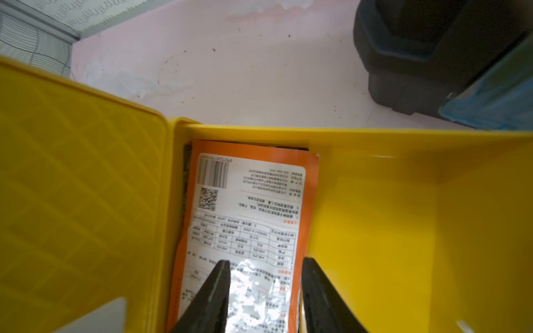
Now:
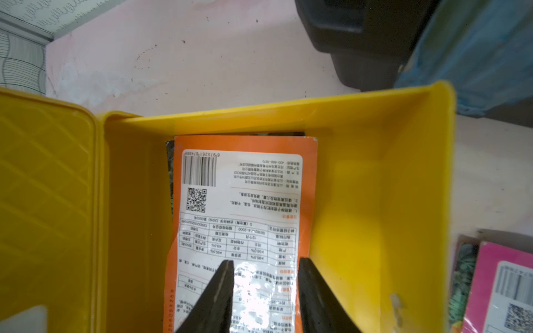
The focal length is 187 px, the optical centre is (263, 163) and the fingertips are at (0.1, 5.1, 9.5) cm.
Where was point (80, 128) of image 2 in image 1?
[157, 133]
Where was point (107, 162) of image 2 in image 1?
[170, 165]
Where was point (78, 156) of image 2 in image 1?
[153, 158]
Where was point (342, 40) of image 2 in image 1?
[401, 67]
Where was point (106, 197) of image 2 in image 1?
[167, 197]
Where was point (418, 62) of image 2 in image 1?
[476, 92]
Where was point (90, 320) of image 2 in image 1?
[148, 315]
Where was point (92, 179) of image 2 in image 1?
[161, 181]
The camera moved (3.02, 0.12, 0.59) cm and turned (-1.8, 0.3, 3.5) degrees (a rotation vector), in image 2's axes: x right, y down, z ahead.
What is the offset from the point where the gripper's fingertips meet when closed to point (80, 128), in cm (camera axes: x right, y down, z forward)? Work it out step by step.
Same point in image 1: (157, 133)
Lens distortion: small
With the camera's turn undone = (157, 133) rotated by (1.8, -0.3, -3.5) degrees = (153, 133)
Shift in x = 153 - 80 = 73 px
Pixels from centre = 153 - 263 = -110 px
Depth = (focal length * move right - pixels from centre * move ahead) / shift = (187 * 3.02 - (-110) * 0.59) / 73 = (564.74 - (-64.9)) / 73 = 629.64 / 73 = 8.6 cm
Right of the camera = (x - centre x) * depth / focal length = (80 - 263) * 8.6 / 187 = -8.4 cm
Down from the camera = (y - centre y) * depth / focal length = (128 - 163) * 8.6 / 187 = -1.6 cm
Offset = (right, down, depth) - fingertips = (-8.4, -1.6, 8.6) - (0.1, 5.1, 9.5) = (-8.5, -6.7, -0.9) cm
Between the fingers? no
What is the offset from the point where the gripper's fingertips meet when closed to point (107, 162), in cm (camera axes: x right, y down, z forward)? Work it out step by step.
Same point in image 1: (170, 165)
Lens distortion: small
With the camera's turn undone = (170, 165) rotated by (1.8, -0.3, -3.5) degrees = (169, 165)
Shift in x = 169 - 107 = 62 px
Pixels from centre = 169 - 263 = -94 px
Depth = (focal length * move right - pixels from centre * move ahead) / shift = (187 * 3.02 - (-94) * 0.59) / 62 = (564.74 - (-55.46)) / 62 = 620.2 / 62 = 10.0 cm
Right of the camera = (x - centre x) * depth / focal length = (107 - 263) * 10.0 / 187 = -8.3 cm
Down from the camera = (y - centre y) * depth / focal length = (162 - 163) * 10.0 / 187 = -0.1 cm
Offset = (right, down, depth) - fingertips = (-8.3, -0.1, 10.0) - (0.1, 5.1, 9.5) = (-8.4, -5.2, 0.5) cm
Between the fingers? no
